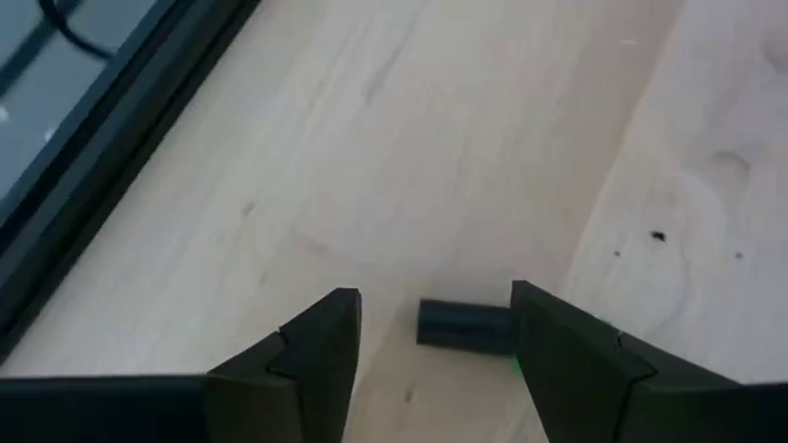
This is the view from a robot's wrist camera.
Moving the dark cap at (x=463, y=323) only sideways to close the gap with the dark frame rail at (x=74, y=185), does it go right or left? left
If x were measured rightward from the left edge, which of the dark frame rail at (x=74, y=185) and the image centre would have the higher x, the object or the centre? the centre
